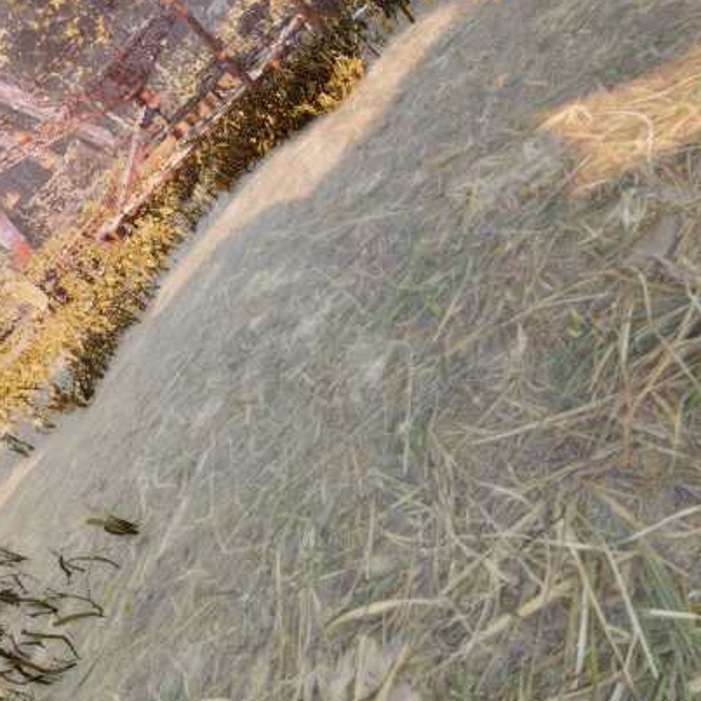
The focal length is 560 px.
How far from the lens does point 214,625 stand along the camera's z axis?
2.32 metres

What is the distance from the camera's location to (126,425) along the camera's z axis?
4858 mm

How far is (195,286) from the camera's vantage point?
6.26m

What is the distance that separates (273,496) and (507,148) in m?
2.19

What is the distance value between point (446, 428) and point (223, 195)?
6708 millimetres

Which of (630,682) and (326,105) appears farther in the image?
(326,105)

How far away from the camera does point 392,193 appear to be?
12.3 feet

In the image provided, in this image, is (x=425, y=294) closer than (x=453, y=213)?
Yes

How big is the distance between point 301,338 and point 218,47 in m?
7.83

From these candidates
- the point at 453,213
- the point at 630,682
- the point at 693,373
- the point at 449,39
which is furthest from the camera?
the point at 449,39

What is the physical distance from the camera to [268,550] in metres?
2.36

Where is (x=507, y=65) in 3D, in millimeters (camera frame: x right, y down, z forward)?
(1122, -2046, 3769)

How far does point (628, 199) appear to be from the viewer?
6.74 ft

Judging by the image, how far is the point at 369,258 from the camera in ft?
11.1

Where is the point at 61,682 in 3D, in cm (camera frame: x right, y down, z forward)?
(-138, 159, 291)

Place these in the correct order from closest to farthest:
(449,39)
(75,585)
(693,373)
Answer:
(693,373) < (75,585) < (449,39)

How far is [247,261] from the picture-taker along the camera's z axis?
5298mm

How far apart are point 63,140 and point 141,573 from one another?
260 feet

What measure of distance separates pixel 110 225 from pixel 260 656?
47.6ft

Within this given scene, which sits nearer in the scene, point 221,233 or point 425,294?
point 425,294

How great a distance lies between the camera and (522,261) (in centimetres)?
229

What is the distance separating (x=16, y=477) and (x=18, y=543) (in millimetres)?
3492

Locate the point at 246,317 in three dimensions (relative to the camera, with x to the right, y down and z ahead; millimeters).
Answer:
(-789, -273, 4321)
